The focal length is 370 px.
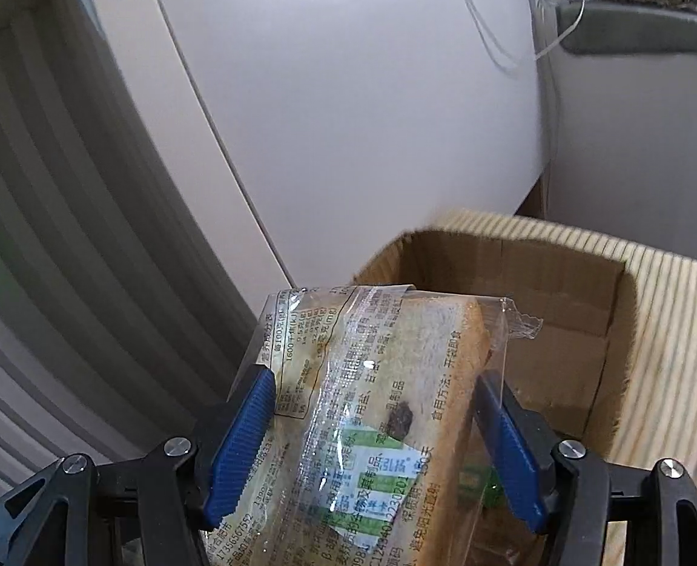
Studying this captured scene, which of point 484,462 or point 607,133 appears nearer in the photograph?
point 484,462

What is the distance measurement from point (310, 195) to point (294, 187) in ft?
0.055

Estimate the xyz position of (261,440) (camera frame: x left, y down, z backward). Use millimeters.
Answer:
(25, 44, -96)

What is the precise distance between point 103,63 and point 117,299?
8.70 inches

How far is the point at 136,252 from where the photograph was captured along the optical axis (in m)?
0.298

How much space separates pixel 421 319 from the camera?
3.98 inches

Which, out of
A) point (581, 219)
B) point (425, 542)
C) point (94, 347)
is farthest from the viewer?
point (581, 219)

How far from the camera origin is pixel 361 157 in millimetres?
295

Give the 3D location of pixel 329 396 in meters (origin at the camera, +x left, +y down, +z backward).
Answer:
(0.005, 0.030, -0.096)

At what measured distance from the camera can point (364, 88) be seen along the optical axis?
27.6 cm

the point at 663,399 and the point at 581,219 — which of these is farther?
the point at 581,219

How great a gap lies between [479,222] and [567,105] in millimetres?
420

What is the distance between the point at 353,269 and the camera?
0.318 meters

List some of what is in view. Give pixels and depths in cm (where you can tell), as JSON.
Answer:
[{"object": "clear-wrapped bread package", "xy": [368, 440]}, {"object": "open cardboard box", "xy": [568, 283], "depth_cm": 19.8}]

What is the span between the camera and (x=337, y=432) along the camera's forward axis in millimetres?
90

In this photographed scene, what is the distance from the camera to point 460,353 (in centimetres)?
9.2

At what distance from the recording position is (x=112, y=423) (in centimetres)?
31.5

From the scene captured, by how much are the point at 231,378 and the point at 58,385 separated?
0.203m
